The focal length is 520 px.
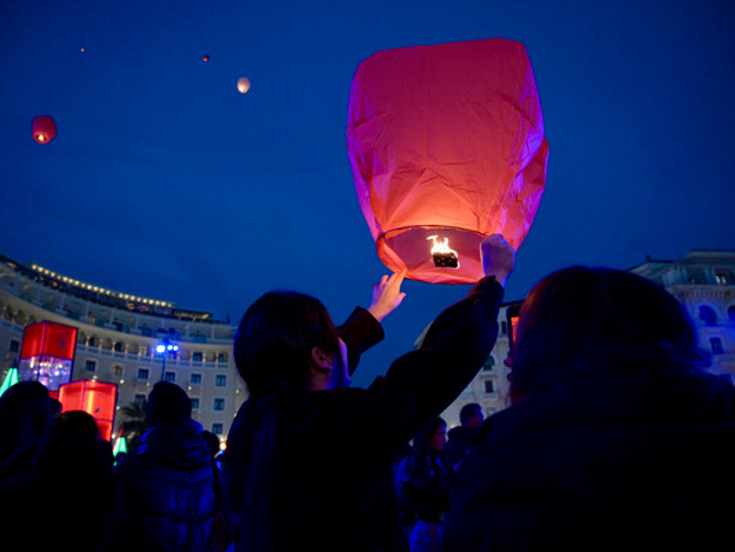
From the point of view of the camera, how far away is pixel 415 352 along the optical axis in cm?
149

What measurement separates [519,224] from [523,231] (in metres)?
0.08

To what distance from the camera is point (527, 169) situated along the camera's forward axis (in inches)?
121

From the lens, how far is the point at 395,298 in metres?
2.67

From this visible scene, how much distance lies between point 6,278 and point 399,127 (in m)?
51.6

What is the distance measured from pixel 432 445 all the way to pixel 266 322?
4.07 meters

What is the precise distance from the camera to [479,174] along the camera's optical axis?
283 centimetres

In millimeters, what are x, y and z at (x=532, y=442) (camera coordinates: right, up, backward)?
(337, -338, -1058)

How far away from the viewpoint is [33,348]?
15.5m

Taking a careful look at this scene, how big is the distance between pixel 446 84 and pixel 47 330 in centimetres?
1643

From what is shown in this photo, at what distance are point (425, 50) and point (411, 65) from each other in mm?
163

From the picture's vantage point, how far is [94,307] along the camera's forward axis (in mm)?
54208

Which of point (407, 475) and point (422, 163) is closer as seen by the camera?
point (422, 163)

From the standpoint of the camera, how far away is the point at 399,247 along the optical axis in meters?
3.09

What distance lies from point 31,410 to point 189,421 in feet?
2.83

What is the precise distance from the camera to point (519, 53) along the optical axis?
118 inches

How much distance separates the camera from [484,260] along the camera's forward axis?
76.8 inches

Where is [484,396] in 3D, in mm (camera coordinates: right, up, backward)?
(10290, -10593, -45594)

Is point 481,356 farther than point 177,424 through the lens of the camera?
No

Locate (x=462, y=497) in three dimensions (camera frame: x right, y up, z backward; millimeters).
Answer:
(208, -483, -1132)

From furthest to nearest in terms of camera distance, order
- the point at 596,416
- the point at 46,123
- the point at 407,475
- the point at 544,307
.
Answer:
the point at 46,123 > the point at 407,475 > the point at 544,307 > the point at 596,416

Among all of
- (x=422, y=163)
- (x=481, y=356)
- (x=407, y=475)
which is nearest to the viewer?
(x=481, y=356)
